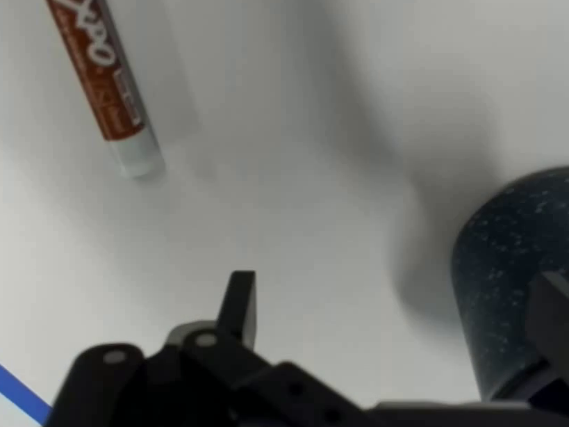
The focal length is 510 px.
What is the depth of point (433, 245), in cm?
24.4
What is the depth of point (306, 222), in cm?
24.1
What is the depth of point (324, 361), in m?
0.306
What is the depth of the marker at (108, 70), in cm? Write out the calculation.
Physical size ~ 2.0 cm
Edges: (80, 83), (128, 62)
Size in pixels = sqrt((128 - 80)**2 + (83 - 62)**2) = 52 px
Distance = focal length * physical size / size in pixels = 510 * 2.0 / 52 = 19.6 cm
